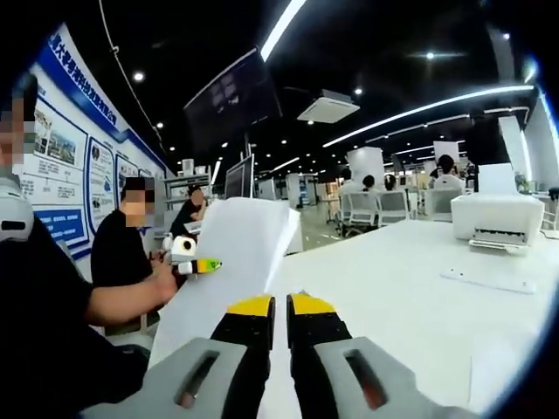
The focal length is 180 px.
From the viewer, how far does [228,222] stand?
36.0cm

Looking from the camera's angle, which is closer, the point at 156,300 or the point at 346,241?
the point at 156,300

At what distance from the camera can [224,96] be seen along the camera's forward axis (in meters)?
0.686

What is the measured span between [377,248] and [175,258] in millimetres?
599

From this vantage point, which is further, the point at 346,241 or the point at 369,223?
the point at 369,223

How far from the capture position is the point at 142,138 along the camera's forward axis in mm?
2727

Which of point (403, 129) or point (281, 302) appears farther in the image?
point (403, 129)

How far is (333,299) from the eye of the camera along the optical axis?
32.1 centimetres

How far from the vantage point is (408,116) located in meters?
3.274

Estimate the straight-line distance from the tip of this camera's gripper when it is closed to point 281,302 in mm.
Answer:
246

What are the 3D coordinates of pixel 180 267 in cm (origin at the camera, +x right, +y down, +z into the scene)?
(-20.3, 11.3, 32.4)

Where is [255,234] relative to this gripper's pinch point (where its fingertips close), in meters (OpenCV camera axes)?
(-0.054, -0.017, 0.189)

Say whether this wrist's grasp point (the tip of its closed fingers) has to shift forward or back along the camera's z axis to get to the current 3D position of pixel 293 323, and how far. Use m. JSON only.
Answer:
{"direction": "back", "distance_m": 0.055}

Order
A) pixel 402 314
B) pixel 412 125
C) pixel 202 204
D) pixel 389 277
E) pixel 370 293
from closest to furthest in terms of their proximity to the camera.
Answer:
1. pixel 402 314
2. pixel 370 293
3. pixel 389 277
4. pixel 202 204
5. pixel 412 125

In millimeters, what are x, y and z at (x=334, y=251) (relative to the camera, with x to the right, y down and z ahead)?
(187, 138, 610)

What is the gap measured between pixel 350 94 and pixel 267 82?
3116mm

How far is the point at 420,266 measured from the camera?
1.153ft

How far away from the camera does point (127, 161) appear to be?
2.091m

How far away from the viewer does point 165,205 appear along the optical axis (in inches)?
170.01

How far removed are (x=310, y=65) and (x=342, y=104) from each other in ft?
3.089

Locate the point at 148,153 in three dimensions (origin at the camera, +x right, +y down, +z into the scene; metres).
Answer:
(-2.940, -1.318, 3.172)

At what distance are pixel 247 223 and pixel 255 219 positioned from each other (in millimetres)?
18

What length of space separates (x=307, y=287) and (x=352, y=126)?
4.842 metres

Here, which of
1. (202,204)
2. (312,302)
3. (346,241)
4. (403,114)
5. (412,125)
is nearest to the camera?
(312,302)

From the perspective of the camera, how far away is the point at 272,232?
30.1 centimetres

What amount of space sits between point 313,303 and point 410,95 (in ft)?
13.752

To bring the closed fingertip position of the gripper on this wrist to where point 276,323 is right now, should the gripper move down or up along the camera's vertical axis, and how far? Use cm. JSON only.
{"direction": "down", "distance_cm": 13.1}
